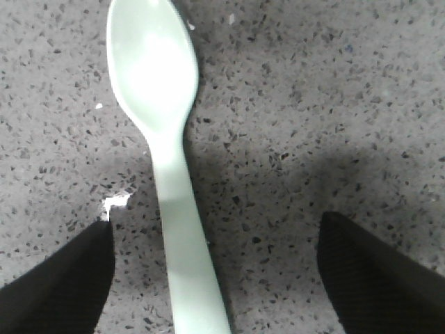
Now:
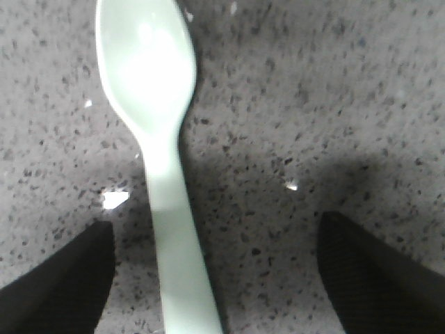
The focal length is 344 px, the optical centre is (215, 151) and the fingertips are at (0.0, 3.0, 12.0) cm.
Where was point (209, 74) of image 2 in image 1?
[210, 78]
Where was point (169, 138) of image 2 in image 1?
[174, 136]
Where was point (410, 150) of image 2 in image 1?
[397, 144]
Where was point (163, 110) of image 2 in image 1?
[169, 110]
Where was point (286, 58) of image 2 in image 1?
[281, 63]
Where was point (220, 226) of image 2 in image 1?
[223, 216]
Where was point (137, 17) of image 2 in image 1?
[144, 28]
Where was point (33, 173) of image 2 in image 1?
[47, 170]
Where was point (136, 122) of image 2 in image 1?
[144, 121]
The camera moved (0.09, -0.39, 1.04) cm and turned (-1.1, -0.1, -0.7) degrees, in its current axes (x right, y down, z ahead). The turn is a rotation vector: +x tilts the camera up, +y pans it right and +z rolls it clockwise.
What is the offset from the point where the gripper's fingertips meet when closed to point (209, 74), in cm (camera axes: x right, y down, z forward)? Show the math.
Same point in image 1: (210, 78)
Lens distortion: small
With the camera's turn undone = (210, 78) rotated by (1.1, 0.1, 0.7) degrees = (212, 71)
Disparity in x = 212 - 209 = 3 px, too small to triangulate
Depth by eye ~ 12.5 cm
Right of the camera = (x - centre x) * depth / focal length = (209 - 215) * 12.5 / 344 = -0.2 cm
Down from the camera = (y - centre y) * depth / focal length = (74 - 151) * 12.5 / 344 = -2.8 cm
Offset = (right, down, depth) - fingertips = (-0.2, -2.8, 12.5) - (0.0, 3.0, 12.0) = (-0.2, -5.8, 0.5) cm
Between the fingers? no
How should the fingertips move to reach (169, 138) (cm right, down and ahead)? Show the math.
Same point in image 1: (174, 136)
Lens distortion: small
With the camera's turn undone = (174, 136) rotated by (1.1, 0.1, 0.7) degrees = (175, 129)
Disparity in y = 129 - 138 = -9 px, too small to triangulate
Depth by eye ~ 11.7 cm
Right of the camera = (x - centre x) * depth / focal length = (169 - 215) * 11.7 / 344 = -1.6 cm
Down from the camera = (y - centre y) * depth / focal length = (138 - 151) * 11.7 / 344 = -0.4 cm
Offset = (right, down, depth) - fingertips = (-1.6, -0.4, 11.7) - (0.0, 3.0, 12.0) = (-1.6, -3.4, -0.3) cm
Between the fingers? no
